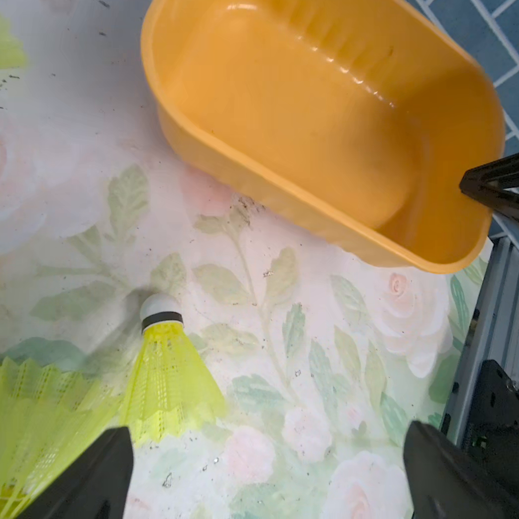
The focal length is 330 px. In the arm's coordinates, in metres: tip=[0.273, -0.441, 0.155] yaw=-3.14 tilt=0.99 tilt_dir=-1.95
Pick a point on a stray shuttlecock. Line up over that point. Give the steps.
Stray shuttlecock: at (173, 397)
Spot straight below the gripper: (160, 412)
Offset right in the image ≈ 0.007 m
Offset up in the image ≈ 0.007 m
Image right, in the arm's axes = (cos(yaw), sin(yaw)) = (cos(-3.14), sin(-3.14)) = (-1.000, -0.002)
Image up, in the arm's axes = (-sin(yaw), cos(yaw)) = (0.002, -1.000)
Move = offset right * image right + offset up * image up = 0.007 * (-1.000, -0.002) + 0.007 * (0.002, -1.000) = (-0.007, -0.007) m
New position = tip + move = (0.273, -0.441) + (-0.007, -0.007) = (0.266, -0.448) m
Distance to move = sqrt((-0.007)^2 + (-0.007)^2) = 0.010 m
Lined up already (within 0.02 m)? 0.010 < 0.02, so yes
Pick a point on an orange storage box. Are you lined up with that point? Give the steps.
Orange storage box: at (319, 97)
Spot straight below the gripper: (160, 412)
Offset right in the image ≈ 0.087 m
Offset up in the image ≈ 0.221 m
Image right, in the arm's axes = (cos(yaw), sin(yaw)) = (cos(-3.14), sin(-3.14)) = (-1.000, -0.002)
Image up, in the arm's axes = (-sin(yaw), cos(yaw)) = (0.002, -1.000)
Move = offset right * image right + offset up * image up = 0.087 * (-1.000, -0.002) + 0.221 * (0.002, -1.000) = (-0.087, -0.221) m
New position = tip + move = (0.273, -0.441) + (-0.087, -0.221) = (0.186, -0.662) m
Distance to move = sqrt((-0.087)^2 + (-0.221)^2) = 0.238 m
Lined up (within 0.02 m)? 0.238 >= 0.02, so no
